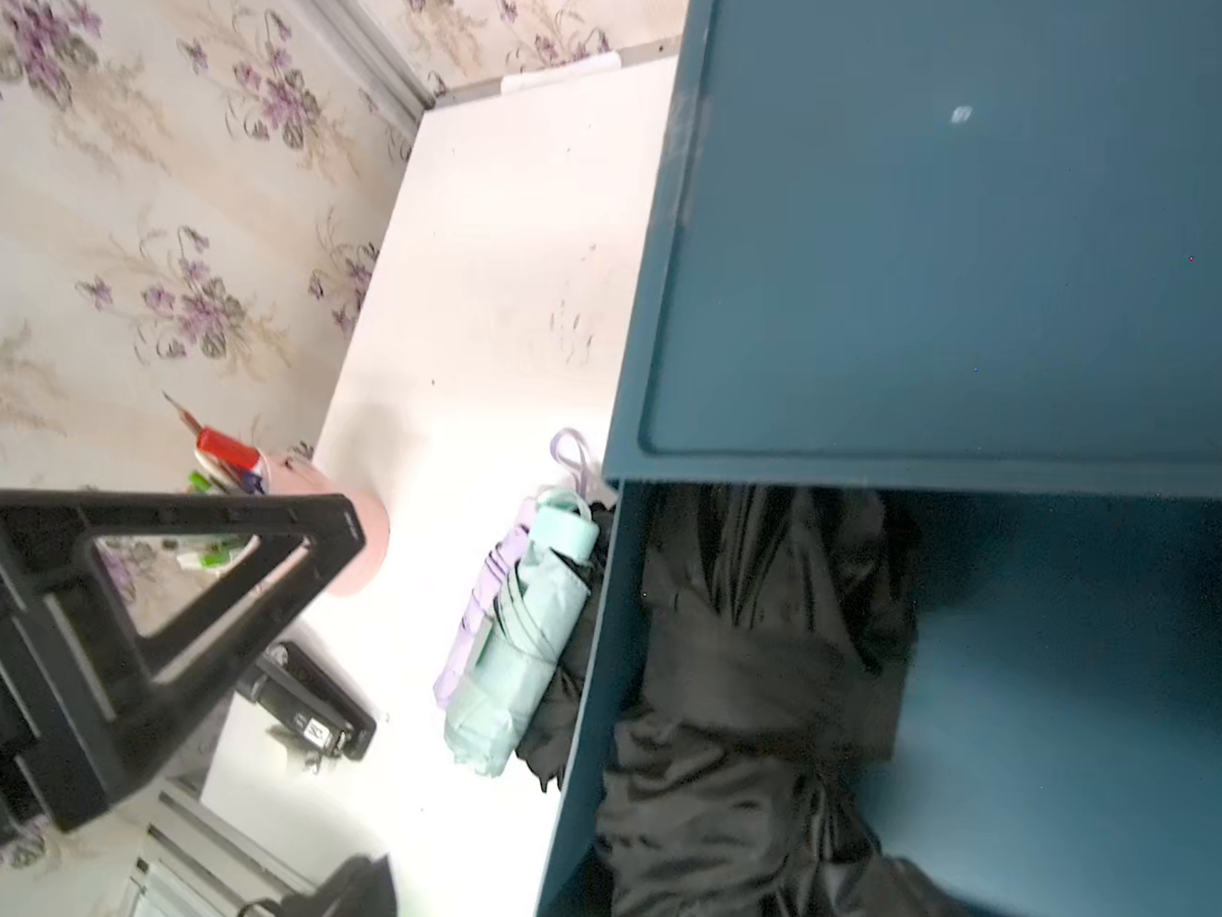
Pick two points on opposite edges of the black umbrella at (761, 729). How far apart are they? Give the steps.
Physical span ≈ 8.5 cm
Endpoints: (628, 709), (891, 750)
Span in the image = √((891 - 628)² + (750 - 709)²) = 266 px
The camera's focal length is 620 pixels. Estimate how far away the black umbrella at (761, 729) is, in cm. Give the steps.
Depth = focal length × physical span / span in the image = 620 × 8.5 / 266 = 19.8 cm
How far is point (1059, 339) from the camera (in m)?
0.136
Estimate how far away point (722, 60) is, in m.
0.195
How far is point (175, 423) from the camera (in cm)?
58.0
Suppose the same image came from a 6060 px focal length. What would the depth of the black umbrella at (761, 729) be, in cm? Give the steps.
Depth = focal length × physical span / span in the image = 6060 × 8.5 / 266 = 193.6 cm
